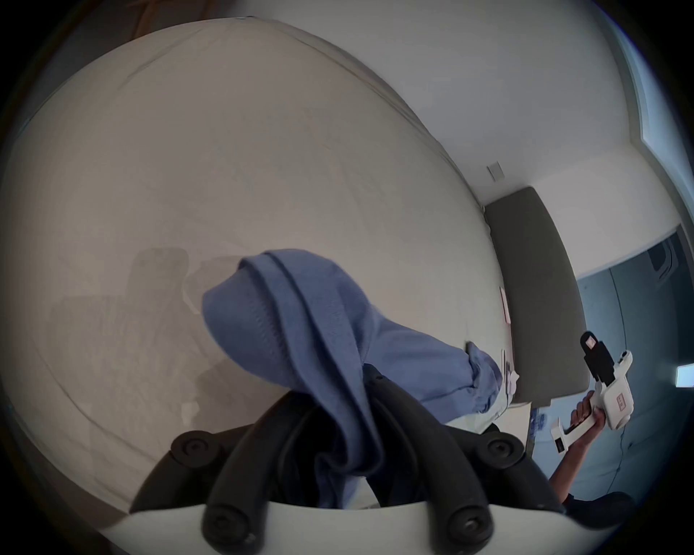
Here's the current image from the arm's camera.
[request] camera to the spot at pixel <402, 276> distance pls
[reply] It's about 30.3cm away.
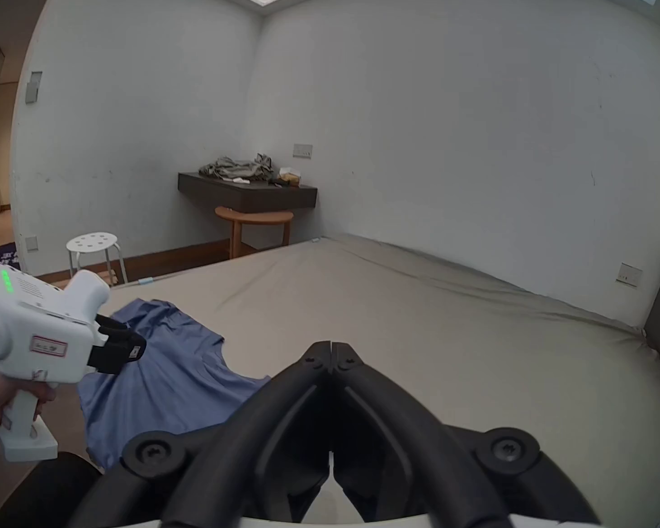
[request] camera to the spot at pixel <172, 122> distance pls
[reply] It's about 151.2cm away.
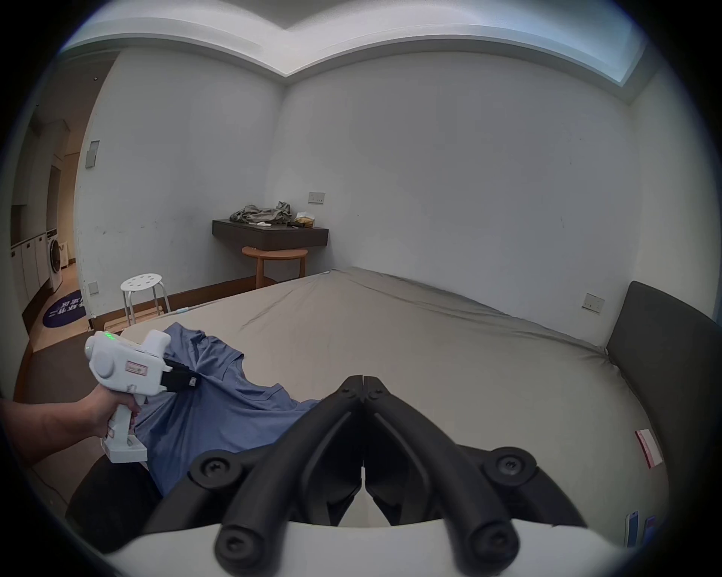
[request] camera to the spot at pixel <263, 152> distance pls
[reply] It's about 180.9cm away.
